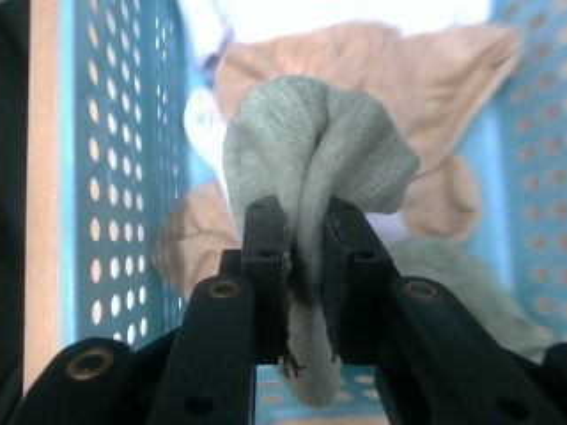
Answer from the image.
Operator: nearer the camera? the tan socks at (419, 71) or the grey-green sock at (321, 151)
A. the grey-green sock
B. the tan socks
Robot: A
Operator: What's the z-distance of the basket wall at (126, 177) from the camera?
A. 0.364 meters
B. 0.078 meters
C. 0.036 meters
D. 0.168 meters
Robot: D
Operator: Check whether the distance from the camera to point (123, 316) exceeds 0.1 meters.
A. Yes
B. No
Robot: A
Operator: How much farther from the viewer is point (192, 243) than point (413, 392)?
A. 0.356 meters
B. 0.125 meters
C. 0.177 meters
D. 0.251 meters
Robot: B
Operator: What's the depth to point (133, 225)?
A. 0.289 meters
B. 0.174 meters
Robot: B
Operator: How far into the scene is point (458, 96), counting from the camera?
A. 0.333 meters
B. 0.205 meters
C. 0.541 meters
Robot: B
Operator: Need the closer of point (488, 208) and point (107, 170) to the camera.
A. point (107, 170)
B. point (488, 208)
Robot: A
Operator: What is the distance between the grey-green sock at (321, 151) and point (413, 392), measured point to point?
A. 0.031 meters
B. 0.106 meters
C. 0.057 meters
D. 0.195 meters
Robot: C
